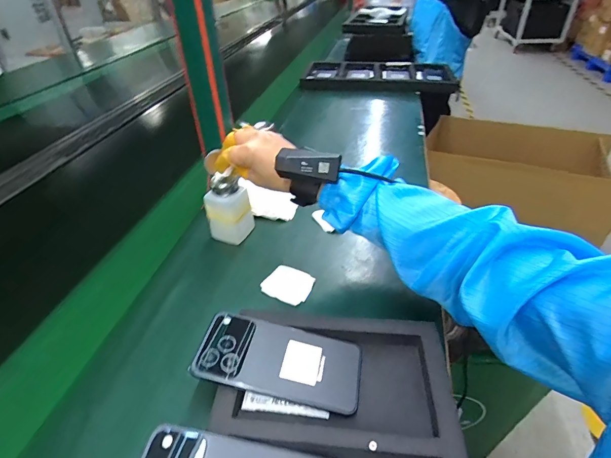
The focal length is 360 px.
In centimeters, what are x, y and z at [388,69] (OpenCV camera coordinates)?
(27.2, -52.0, 116.5)

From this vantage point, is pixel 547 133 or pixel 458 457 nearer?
pixel 458 457

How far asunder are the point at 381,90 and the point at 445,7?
0.44m

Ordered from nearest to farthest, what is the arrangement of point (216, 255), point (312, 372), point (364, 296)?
1. point (312, 372)
2. point (364, 296)
3. point (216, 255)

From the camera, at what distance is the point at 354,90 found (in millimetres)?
1099

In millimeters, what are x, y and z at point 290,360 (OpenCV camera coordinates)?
(-15, 133, 360)

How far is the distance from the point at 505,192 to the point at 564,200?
15.8 cm

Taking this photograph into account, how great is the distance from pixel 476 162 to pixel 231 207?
3.111ft

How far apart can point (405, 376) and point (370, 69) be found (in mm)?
1052

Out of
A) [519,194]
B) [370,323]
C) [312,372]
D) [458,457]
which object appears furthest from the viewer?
[519,194]

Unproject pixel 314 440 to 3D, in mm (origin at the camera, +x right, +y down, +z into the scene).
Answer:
(8, 179, 304)

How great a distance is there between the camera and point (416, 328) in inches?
15.18

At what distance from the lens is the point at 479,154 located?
1306mm

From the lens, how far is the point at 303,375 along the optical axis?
35.0 cm

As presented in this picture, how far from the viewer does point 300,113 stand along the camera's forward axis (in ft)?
3.88

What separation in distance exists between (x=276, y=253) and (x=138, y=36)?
7.014 ft

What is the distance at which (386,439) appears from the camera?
0.991 ft

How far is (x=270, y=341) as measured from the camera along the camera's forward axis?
1.224ft

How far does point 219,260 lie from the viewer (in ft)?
1.74

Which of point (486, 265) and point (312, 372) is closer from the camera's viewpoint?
point (486, 265)

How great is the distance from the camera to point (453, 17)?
1.21 m

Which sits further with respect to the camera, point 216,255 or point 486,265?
point 216,255

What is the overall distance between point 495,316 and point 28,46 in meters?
2.27
